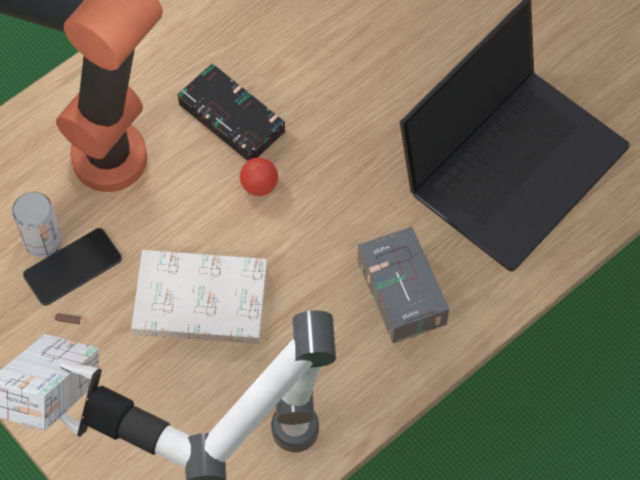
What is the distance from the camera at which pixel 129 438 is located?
2373 mm

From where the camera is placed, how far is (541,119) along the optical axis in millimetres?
2903

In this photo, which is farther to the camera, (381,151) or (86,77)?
(381,151)

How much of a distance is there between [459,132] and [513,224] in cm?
18.4

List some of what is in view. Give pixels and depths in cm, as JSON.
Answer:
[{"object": "laptop", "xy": [504, 146], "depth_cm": 287.8}]

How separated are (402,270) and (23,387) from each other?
685 millimetres

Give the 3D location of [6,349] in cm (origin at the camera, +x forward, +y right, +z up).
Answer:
(272.2, -51.6, -18.0)

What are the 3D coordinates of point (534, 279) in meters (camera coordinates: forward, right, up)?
(2.781, 0.360, -0.066)

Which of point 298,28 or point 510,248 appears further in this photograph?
point 298,28

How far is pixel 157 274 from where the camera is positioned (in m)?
2.754

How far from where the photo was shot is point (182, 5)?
3.020 metres

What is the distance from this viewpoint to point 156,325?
2.713 metres

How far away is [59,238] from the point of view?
2784mm

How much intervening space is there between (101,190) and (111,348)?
11.46 inches

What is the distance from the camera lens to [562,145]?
288.0 cm

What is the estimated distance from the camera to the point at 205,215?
283.2cm

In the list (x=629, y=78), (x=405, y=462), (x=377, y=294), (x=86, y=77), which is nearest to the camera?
(x=86, y=77)

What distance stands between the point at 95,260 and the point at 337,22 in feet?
2.077
